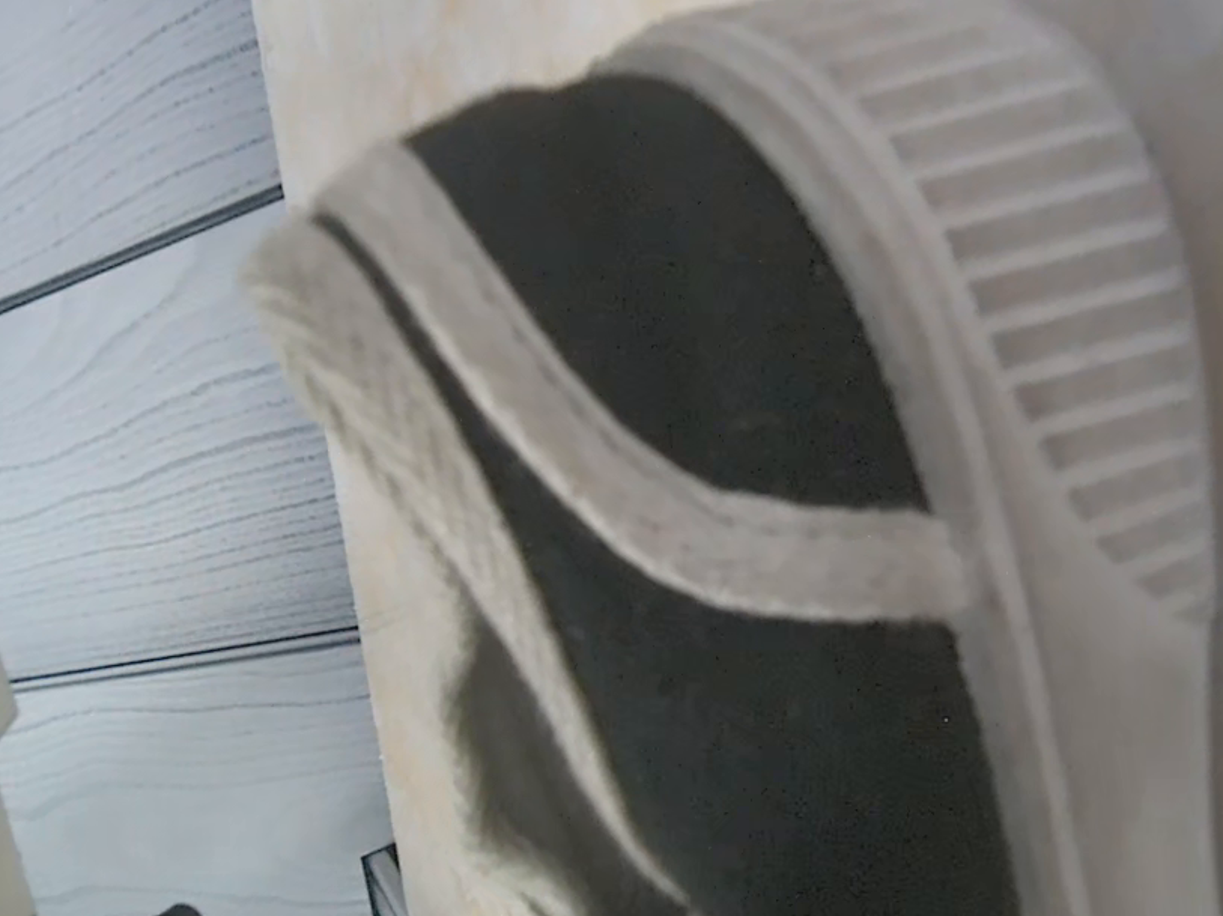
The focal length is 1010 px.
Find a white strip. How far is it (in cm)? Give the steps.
Pixel: (755, 548)
Endpoints: (371, 254), (895, 619)
Size in pixels = sqrt((895 - 371)^2 + (619 - 254)^2) = 639 px
Real size: about 4.9 cm
Distance from the camera = focal length * real size / size in pixels = 1010 * 4.9 / 639 = 7.7 cm
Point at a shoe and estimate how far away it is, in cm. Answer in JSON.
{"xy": [736, 336], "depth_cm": 8.1}
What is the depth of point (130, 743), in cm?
53.5
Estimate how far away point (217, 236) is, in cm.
49.2
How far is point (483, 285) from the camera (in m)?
0.08
